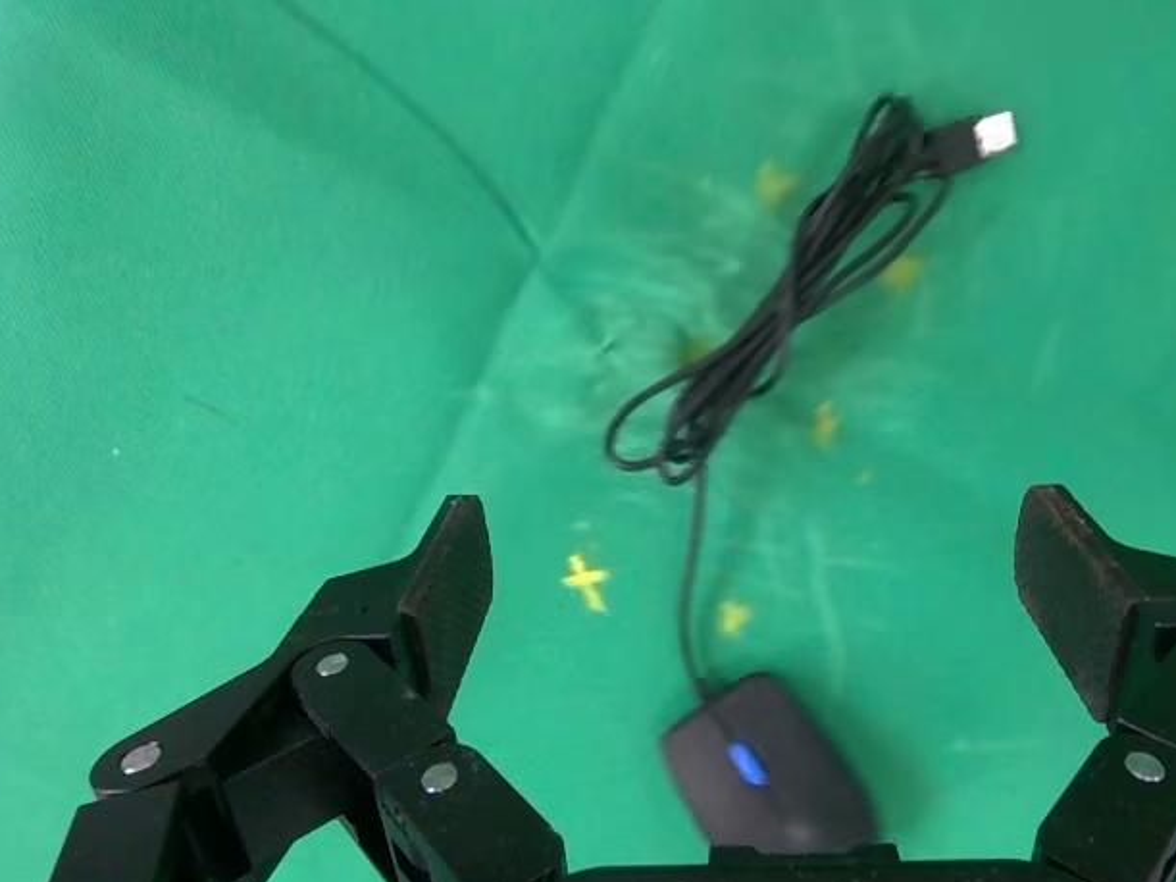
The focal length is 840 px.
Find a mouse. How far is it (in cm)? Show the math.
Pixel: (774, 794)
Endpoints: (703, 830), (832, 741)
Size in pixels = √((832 − 703)² + (830 − 741)²) = 157 px
True size ≈ 5.8 cm
Depth = focal length × true size / size in pixels = 840 × 5.8 / 157 = 31.0 cm
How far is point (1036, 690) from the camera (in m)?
0.360
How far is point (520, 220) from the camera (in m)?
0.252
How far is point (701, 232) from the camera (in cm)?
26.8
